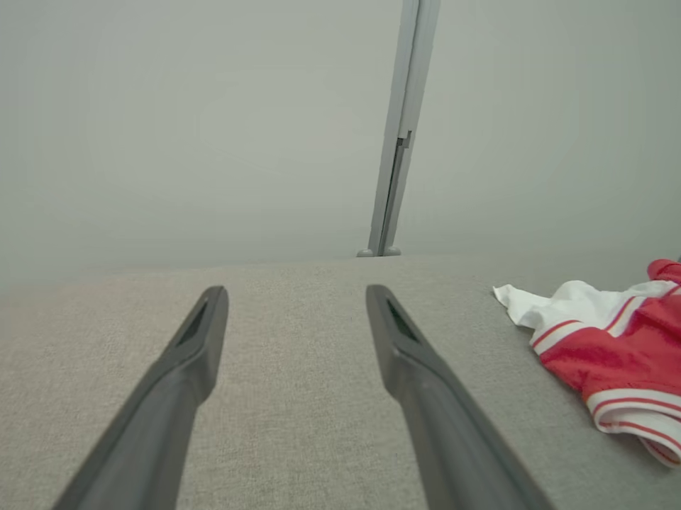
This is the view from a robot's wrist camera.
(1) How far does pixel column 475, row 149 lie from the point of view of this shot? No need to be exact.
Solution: 0.80 m
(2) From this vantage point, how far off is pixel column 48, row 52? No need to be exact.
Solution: 0.50 m
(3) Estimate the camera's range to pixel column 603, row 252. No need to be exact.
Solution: 0.62 m
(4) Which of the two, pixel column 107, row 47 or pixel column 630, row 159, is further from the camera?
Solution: pixel column 630, row 159
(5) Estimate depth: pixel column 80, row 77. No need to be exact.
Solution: 0.53 m
